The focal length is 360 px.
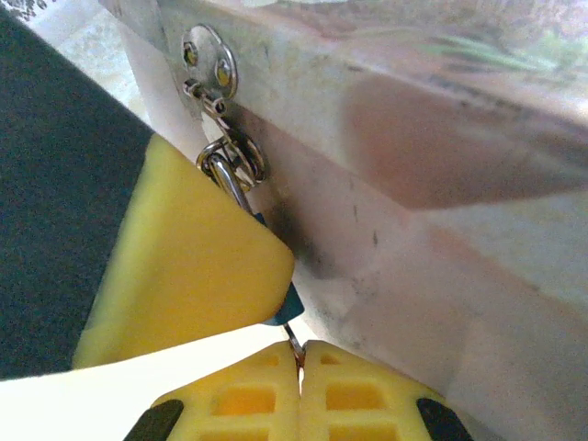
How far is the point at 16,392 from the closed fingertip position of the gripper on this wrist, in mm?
192

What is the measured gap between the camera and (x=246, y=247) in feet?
0.212

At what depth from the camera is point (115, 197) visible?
0.049 m

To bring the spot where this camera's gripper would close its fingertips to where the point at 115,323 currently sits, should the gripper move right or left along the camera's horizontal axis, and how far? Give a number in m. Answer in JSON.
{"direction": "left", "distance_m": 0.026}

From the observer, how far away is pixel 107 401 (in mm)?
175

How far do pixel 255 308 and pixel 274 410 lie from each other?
1.8cm

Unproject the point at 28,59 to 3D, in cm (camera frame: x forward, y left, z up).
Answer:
(4.2, 3.1, 2.0)

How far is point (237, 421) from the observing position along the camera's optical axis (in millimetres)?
59

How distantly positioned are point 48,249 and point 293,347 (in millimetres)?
58

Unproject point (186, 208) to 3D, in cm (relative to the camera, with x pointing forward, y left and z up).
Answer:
(5.5, 1.6, 0.2)

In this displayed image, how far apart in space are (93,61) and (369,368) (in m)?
0.549

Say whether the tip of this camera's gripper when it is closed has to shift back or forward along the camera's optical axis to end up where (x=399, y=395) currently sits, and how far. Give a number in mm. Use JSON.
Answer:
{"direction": "back", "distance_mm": 28}

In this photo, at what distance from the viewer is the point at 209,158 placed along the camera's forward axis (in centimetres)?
8.8

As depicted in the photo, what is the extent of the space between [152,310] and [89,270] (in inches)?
0.43

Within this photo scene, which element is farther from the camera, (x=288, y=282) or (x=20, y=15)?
(x=20, y=15)

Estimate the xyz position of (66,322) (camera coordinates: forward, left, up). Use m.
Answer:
(0.046, 0.030, -0.013)

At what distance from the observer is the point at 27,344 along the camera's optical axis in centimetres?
4.5

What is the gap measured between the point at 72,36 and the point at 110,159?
694mm

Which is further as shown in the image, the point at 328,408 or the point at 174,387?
the point at 174,387

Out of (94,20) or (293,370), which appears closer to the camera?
(293,370)

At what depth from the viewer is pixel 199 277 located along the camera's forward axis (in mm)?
58

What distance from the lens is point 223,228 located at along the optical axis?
60 mm

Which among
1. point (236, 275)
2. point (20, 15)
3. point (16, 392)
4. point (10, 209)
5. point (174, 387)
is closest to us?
point (10, 209)

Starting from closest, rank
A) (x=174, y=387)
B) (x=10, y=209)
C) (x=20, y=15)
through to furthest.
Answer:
1. (x=10, y=209)
2. (x=174, y=387)
3. (x=20, y=15)

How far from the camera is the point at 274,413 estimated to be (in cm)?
6.0

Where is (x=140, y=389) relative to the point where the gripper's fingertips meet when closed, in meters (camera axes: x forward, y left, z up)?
(0.081, 0.075, -0.045)

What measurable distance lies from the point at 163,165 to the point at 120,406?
0.545 feet
